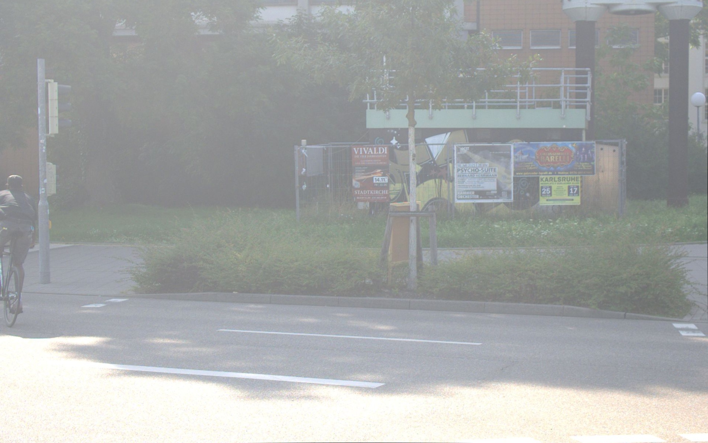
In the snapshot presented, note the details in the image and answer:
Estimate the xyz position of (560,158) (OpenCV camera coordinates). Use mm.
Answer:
(4307, -1188, 26099)

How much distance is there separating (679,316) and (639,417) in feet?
23.3

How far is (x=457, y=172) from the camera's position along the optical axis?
27.5 m

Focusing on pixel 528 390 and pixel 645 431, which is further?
pixel 528 390

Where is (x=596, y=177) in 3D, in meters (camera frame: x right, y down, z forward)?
(5.29, -0.86, 27.31)

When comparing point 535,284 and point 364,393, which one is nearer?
point 364,393

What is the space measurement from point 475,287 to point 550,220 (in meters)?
9.38

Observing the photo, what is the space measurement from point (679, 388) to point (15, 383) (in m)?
5.30

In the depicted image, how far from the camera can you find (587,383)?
10388mm

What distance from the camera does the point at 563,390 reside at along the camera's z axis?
32.8 ft

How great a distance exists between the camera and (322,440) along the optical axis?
7808 mm

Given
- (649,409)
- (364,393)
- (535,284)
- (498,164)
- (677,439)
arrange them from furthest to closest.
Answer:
(498,164) → (535,284) → (364,393) → (649,409) → (677,439)

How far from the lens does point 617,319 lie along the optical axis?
15.3m

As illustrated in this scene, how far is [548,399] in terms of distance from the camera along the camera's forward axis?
375 inches

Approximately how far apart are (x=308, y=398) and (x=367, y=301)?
24.1 ft

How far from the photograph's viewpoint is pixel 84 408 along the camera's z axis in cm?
889

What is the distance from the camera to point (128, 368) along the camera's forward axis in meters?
10.9

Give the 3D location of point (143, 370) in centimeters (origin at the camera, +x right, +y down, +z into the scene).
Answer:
(-178, 130, 1077)

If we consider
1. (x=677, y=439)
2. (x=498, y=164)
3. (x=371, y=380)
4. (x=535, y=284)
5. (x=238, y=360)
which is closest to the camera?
(x=677, y=439)

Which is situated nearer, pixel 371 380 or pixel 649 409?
pixel 649 409

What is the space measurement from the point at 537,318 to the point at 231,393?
6.60 m

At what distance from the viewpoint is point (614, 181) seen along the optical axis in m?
27.2

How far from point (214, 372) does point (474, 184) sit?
16.1m
